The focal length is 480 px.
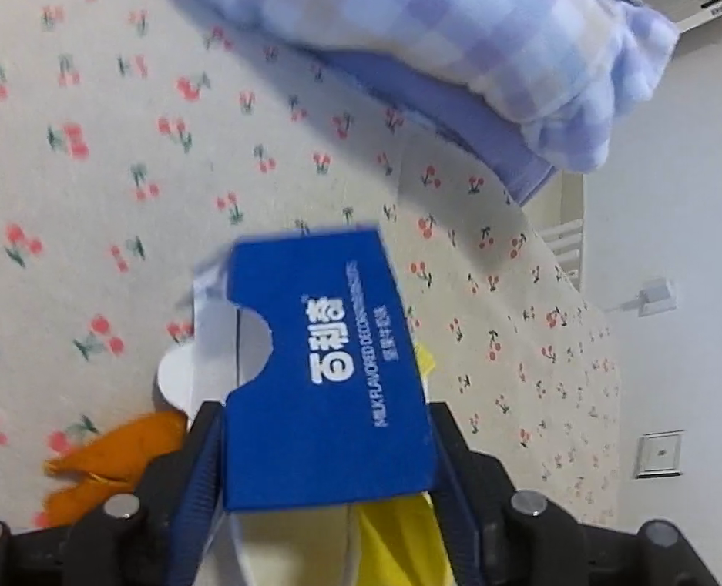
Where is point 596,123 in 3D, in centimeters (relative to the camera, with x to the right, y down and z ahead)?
(13.0, -9.2, 22.6)

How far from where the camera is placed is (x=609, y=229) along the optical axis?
4.083 ft

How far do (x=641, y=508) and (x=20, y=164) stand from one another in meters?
0.90

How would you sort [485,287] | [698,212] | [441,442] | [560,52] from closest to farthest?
[441,442]
[560,52]
[485,287]
[698,212]

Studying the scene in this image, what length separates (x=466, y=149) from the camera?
294 millimetres

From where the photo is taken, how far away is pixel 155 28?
18.5cm

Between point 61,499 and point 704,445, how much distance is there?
89.8 cm

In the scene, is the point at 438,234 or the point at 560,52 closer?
the point at 560,52

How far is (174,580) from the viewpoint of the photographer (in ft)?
0.21

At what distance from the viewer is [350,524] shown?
0.12 m

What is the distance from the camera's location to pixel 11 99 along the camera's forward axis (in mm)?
133

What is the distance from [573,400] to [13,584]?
0.41 metres

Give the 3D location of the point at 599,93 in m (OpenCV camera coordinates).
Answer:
(0.131, -0.107, 0.217)

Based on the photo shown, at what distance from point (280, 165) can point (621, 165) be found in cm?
155.0

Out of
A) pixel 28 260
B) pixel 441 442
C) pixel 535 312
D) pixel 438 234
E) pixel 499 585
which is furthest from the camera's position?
pixel 535 312

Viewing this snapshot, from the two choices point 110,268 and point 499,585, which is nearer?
point 499,585

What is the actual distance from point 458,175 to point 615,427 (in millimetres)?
341

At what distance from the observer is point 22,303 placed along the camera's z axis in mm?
126

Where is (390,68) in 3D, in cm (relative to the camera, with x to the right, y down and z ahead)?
(1.8, -12.8, 25.0)

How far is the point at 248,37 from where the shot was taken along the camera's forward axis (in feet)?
0.73

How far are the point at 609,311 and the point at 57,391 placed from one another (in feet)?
3.74

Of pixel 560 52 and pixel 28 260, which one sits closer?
pixel 28 260

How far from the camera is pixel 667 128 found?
1.34 meters
